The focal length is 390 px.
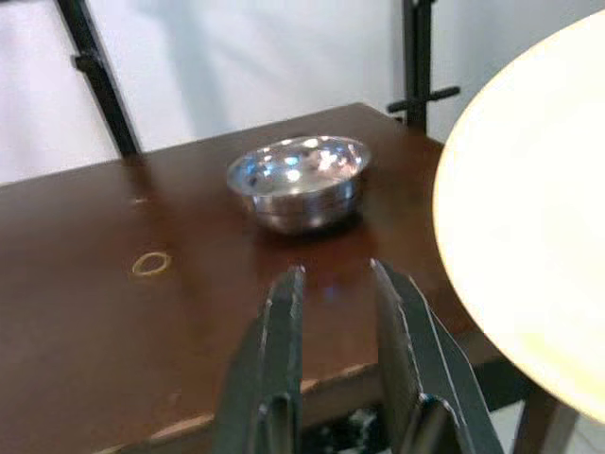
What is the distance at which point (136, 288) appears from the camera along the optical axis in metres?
0.390

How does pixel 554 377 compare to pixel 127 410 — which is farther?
pixel 127 410

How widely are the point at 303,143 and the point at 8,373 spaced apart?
0.379 m

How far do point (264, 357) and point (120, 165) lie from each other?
0.880 m

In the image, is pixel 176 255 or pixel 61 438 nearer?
pixel 61 438

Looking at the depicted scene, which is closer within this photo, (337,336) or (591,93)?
(591,93)

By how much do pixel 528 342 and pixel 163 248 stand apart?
0.399m

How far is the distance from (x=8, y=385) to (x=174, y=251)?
190 mm

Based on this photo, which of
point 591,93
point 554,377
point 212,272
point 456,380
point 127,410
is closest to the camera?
point 456,380

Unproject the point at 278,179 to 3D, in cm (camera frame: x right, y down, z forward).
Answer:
(-3.6, -5.6, 48.2)

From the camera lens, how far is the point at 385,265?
0.315ft

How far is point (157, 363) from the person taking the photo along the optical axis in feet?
0.975

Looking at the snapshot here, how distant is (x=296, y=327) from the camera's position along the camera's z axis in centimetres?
7.9

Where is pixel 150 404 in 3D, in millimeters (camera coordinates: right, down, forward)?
(-109, 127, 265)

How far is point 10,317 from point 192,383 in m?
0.241

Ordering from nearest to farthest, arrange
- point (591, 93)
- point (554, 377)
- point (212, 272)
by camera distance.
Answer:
point (554, 377) < point (591, 93) < point (212, 272)

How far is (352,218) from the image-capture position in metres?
0.431

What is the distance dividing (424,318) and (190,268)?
0.360m

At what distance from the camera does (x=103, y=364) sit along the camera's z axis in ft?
1.003

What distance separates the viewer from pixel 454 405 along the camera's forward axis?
0.063 m

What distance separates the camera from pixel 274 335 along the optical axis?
0.250 feet

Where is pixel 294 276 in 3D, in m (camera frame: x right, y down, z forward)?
(-0.003, 0.013, 0.097)

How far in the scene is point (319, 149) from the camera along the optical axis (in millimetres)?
484
